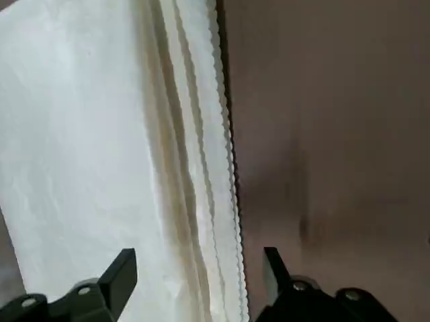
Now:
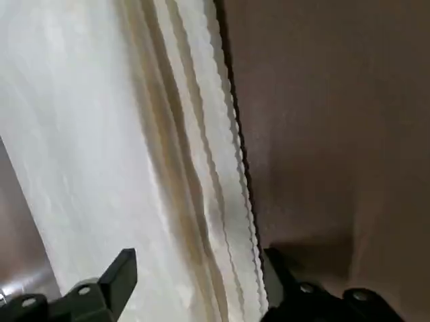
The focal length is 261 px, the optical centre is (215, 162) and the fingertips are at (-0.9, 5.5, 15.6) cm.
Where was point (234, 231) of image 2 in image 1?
[221, 232]
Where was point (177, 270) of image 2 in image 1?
[167, 266]
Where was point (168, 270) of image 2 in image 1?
[159, 266]
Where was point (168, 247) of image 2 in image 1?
[160, 246]
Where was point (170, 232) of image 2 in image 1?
[164, 233]
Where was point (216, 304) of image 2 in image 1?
[201, 297]
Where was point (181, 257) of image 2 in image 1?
[172, 255]
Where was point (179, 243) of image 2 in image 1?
[172, 242]
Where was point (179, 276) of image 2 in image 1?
[168, 273]
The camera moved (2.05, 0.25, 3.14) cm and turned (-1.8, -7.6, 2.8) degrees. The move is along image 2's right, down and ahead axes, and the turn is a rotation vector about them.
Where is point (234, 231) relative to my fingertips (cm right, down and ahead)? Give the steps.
Same point in image 1: (221, 232)
Lens distortion: small
Corrected for the turn = (221, 232) rotated by (1.8, 7.6, -2.8) degrees = (259, 223)
Parallax in x = 259 - 234 = 25 px
Pixels from centre = 259 - 215 = 44 px
Depth = (focal length * move right - pixels from centre * move ahead) / parallax = (261 * 2.05 - 44 * 3.14) / 25 = (535.05 - 138.16) / 25 = 396.89 / 25 = 15.9 cm
Right of the camera = (x - centre x) * depth / focal length = (234 - 215) * 15.9 / 261 = 1.2 cm
Down from the camera = (y - centre y) * depth / focal length = (231 - 162) * 15.9 / 261 = 4.2 cm
Offset = (right, down, depth) - fingertips = (1.2, 4.2, 15.9) - (-0.9, 5.5, 15.6) = (2.1, -1.3, 0.3) cm
Between the fingers? maybe
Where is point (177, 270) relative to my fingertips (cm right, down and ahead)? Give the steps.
Same point in image 1: (167, 266)
Lens distortion: small
Corrected for the turn = (167, 266) rotated by (1.8, 7.6, -2.8) degrees = (207, 257)
Parallax in x = 207 - 177 = 30 px
Pixels from centre = 207 - 215 = -8 px
Depth = (focal length * move right - pixels from centre * move ahead) / parallax = (261 * 2.05 - (-8) * 3.14) / 30 = (535.05 - (-25.12)) / 30 = 560.17 / 30 = 18.7 cm
Right of the camera = (x - centre x) * depth / focal length = (177 - 215) * 18.7 / 261 = -2.7 cm
Down from the camera = (y - centre y) * depth / focal length = (270 - 162) * 18.7 / 261 = 7.7 cm
Offset = (right, down, depth) - fingertips = (-2.7, 7.7, 18.7) - (-0.9, 5.5, 15.6) = (-1.8, 2.2, 3.1) cm
Between the fingers? no
